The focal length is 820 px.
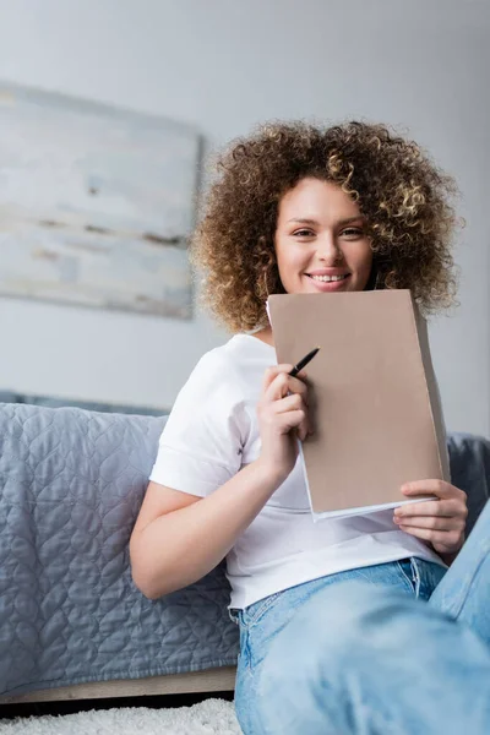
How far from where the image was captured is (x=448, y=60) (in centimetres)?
326

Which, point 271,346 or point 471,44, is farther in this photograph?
point 471,44

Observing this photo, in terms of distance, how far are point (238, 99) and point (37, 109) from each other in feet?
2.32

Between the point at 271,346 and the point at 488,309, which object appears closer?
the point at 271,346

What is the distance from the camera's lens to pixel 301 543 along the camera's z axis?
3.02 feet

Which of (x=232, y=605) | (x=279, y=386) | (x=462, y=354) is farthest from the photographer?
(x=462, y=354)

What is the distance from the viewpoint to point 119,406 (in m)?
2.62

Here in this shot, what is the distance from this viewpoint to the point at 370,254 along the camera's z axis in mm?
1121

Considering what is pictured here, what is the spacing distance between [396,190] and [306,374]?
454 mm

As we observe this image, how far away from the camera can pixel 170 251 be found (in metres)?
2.75

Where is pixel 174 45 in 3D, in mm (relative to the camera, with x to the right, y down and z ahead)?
(-241, -1101, 2805)

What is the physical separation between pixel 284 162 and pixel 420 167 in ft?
0.80

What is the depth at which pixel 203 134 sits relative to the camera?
2.82 meters

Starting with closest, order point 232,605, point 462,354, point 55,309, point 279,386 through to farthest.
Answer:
1. point 279,386
2. point 232,605
3. point 55,309
4. point 462,354

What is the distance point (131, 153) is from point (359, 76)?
965 mm

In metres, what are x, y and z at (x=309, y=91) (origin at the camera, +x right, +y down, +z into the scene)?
(0.24, -1.01, 3.00)

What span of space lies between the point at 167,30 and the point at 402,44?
37.7 inches

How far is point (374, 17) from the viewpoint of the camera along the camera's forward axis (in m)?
3.13

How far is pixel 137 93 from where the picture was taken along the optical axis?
274 cm

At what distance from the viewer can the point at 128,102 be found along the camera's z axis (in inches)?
107

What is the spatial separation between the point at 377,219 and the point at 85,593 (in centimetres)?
64

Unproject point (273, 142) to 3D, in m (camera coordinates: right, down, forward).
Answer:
(0.04, -0.33, 1.22)

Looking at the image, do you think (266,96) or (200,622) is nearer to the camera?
(200,622)
